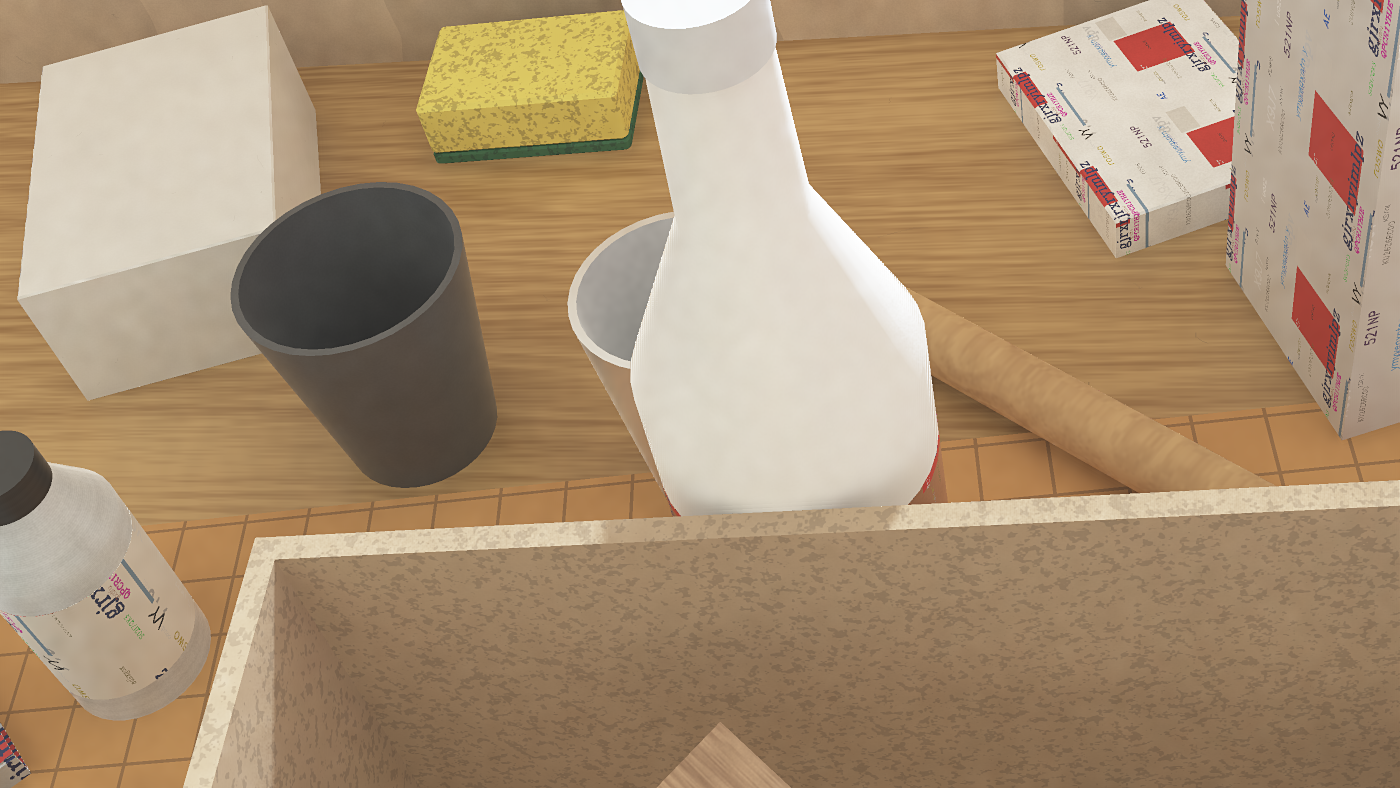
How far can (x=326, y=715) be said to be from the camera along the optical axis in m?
0.477

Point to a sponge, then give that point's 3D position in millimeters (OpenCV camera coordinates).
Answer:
(531, 88), at (-75, -136, 779)

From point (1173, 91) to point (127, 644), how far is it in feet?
1.516

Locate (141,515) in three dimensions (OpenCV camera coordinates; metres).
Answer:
(-0.225, 0.049, 0.702)

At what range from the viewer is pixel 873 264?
423mm

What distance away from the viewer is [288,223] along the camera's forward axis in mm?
659

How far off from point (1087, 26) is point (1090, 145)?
7.6cm

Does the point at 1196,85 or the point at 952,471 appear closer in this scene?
the point at 952,471

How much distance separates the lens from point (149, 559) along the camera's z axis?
612 mm

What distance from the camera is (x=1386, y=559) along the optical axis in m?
0.415

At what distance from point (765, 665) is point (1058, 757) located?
0.094 m

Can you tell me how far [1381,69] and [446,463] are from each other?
363mm

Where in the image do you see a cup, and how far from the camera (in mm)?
(358, 290), 689 mm

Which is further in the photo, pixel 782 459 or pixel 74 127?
pixel 74 127

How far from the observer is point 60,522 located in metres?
0.576

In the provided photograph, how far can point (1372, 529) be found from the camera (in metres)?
0.407

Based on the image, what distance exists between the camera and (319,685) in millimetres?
473

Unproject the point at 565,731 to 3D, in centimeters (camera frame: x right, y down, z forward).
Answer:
(-3.9, 9.8, 50.9)

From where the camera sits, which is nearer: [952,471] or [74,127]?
[952,471]
